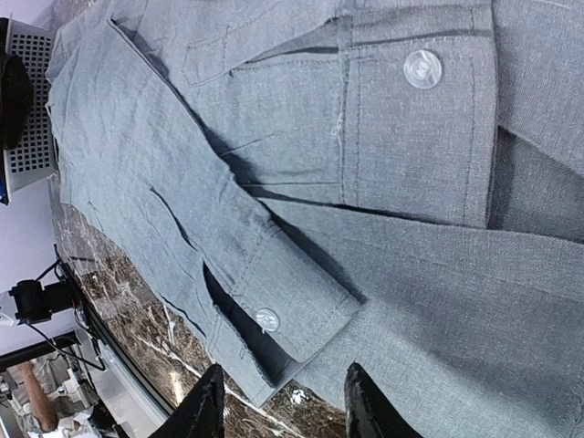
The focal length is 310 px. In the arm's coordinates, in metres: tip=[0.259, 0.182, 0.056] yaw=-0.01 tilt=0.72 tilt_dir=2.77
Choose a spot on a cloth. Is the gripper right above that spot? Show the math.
Cloth: pixel (252, 145)
Where the gripper would land: (340, 333)
Gap right in the picture: about -0.048 m
Gap up in the picture: about 0.075 m
Picture right, in the arm's axes = (cos(yaw), sin(yaw)) = (cos(-0.01), sin(-0.01)) = (1.000, -0.010)
Picture up, in the arm's axes = (-sin(yaw), cos(yaw)) = (0.010, 1.000)
Move = gap right * picture right + gap up * picture up = -0.048 * (1.000, -0.010) + 0.075 * (0.010, 1.000) = (-0.047, 0.075) m
Target = tip + move = (0.259, 0.182) + (-0.047, 0.075) = (0.212, 0.257) m
Distance to move = sqrt((-0.047)^2 + 0.075^2) = 0.089 m
Lined up (within 0.02 m)? 0.089 >= 0.02, so no
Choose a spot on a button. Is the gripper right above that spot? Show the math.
Button: pixel (422, 67)
Where the gripper would land: (340, 333)
Gap right in the picture: about 0.029 m
Gap up in the picture: about 0.097 m
Picture right, in the arm's axes = (cos(yaw), sin(yaw)) = (cos(-0.01), sin(-0.01)) = (1.000, -0.010)
Picture up, in the arm's axes = (-sin(yaw), cos(yaw)) = (0.010, 1.000)
Move = gap right * picture right + gap up * picture up = 0.029 * (1.000, -0.010) + 0.097 * (0.010, 1.000) = (0.030, 0.097) m
Target = tip + move = (0.259, 0.182) + (0.030, 0.097) = (0.289, 0.279) m
Distance to move = sqrt(0.030^2 + 0.097^2) = 0.102 m
Lined up (within 0.02 m)? 0.102 >= 0.02, so no
